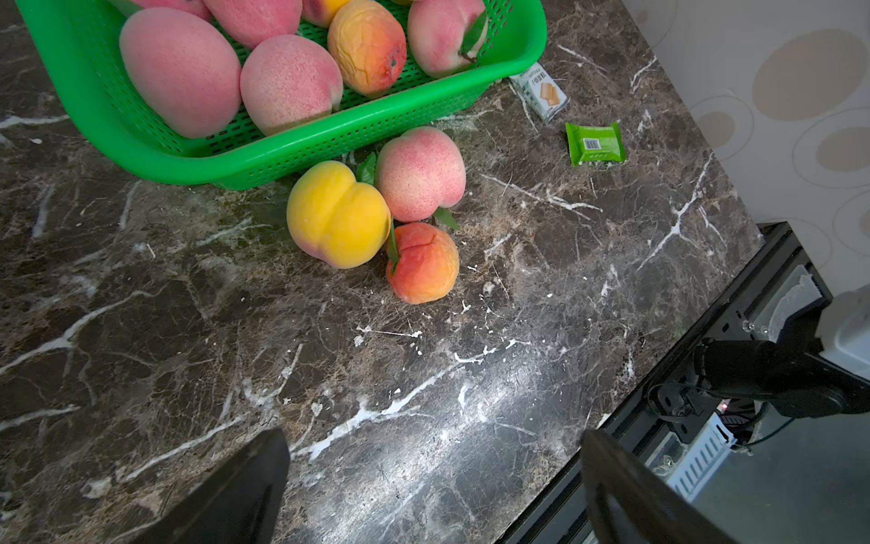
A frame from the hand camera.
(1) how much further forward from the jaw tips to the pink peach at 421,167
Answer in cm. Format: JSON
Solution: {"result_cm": 20.1}
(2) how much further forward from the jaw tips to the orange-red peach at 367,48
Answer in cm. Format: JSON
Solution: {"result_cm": 26.1}
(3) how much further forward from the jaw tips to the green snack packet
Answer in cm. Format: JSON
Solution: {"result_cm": 36.0}
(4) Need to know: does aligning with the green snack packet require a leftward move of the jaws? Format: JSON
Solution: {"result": false}
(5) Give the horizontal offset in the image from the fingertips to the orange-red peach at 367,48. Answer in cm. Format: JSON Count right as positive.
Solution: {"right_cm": -5.7}
